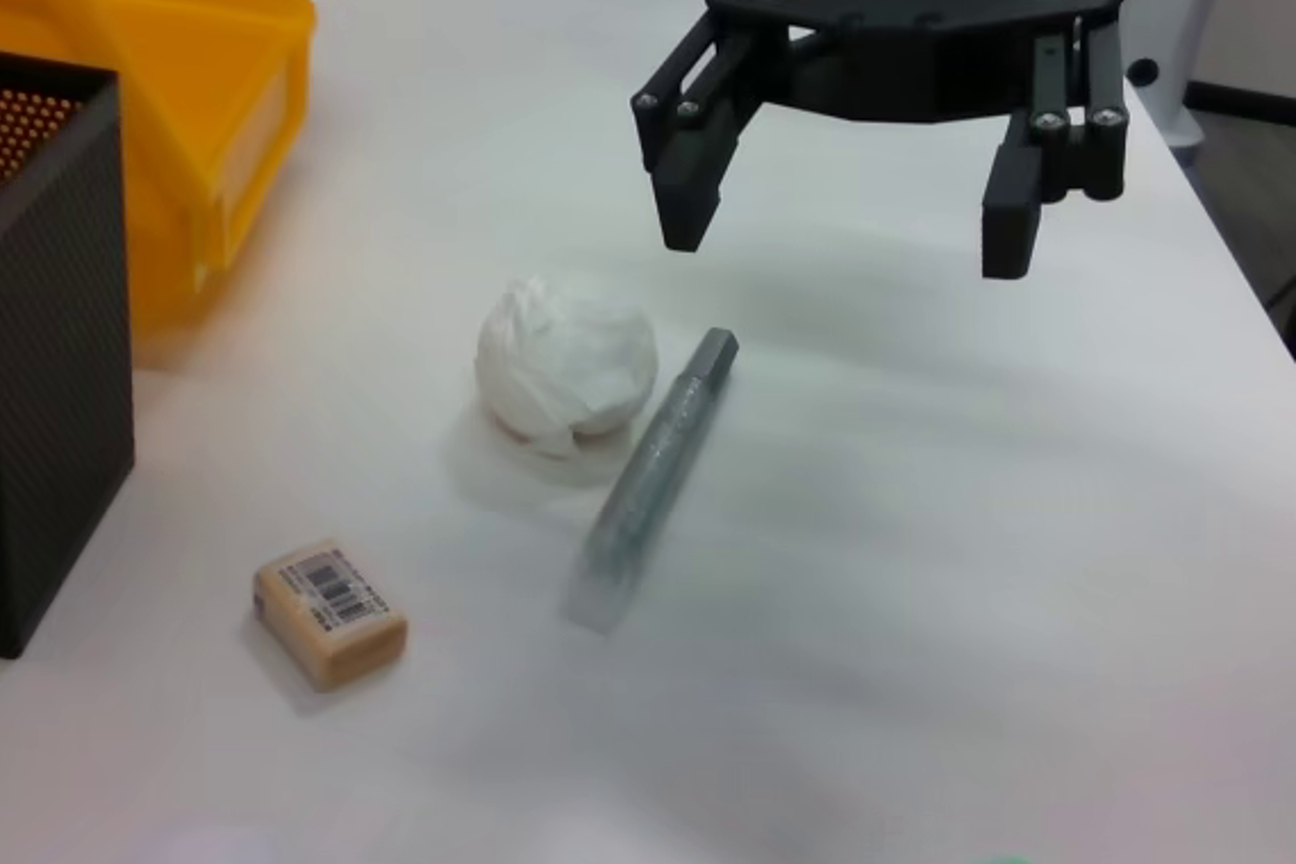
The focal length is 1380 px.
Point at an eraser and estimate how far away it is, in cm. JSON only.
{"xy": [319, 603], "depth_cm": 31.1}
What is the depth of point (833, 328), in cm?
46.3
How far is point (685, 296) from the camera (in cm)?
46.7
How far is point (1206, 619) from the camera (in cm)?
36.3
